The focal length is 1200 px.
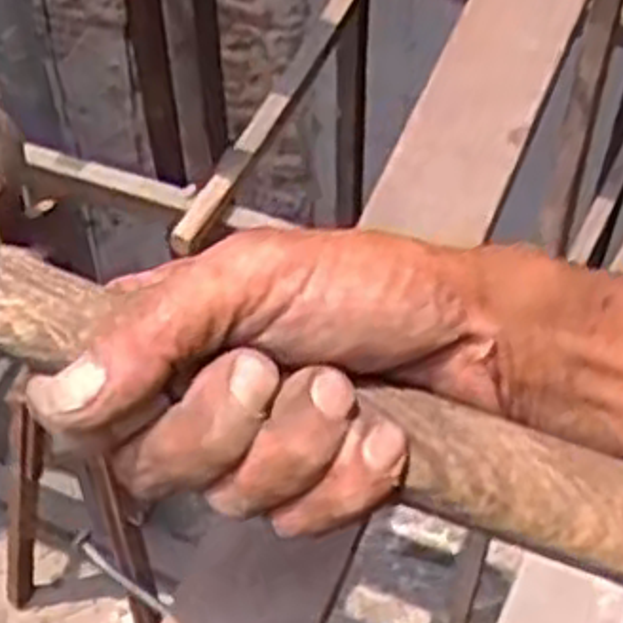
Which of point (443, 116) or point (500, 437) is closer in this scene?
point (500, 437)

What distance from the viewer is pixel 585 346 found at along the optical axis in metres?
0.357

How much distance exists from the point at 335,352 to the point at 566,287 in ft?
0.282

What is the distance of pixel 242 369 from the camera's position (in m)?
0.308

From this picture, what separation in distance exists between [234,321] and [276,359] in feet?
0.052

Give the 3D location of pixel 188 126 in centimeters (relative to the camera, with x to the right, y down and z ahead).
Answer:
(-20.7, -31.0, 203.9)

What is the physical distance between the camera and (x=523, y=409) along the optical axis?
1.147ft

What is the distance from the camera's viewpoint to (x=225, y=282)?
0.302 m

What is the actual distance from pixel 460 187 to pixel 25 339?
0.252m

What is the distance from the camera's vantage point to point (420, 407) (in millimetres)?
322

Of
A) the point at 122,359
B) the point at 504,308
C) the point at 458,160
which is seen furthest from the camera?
the point at 458,160

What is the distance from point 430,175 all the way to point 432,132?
0.065 ft

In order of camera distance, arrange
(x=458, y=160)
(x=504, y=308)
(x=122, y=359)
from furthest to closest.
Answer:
(x=458, y=160) > (x=504, y=308) > (x=122, y=359)

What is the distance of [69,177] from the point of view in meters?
2.236

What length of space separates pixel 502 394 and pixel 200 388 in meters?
0.090

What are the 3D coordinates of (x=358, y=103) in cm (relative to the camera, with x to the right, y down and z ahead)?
(10.6, -48.7, 289.3)

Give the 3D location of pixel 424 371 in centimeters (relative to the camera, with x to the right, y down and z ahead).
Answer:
(3.0, 1.6, 32.8)

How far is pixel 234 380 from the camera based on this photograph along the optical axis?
1.003 ft

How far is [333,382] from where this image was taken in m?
0.310

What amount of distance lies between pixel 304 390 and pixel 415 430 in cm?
3.3

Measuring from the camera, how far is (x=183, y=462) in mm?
304

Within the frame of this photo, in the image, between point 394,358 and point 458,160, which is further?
point 458,160
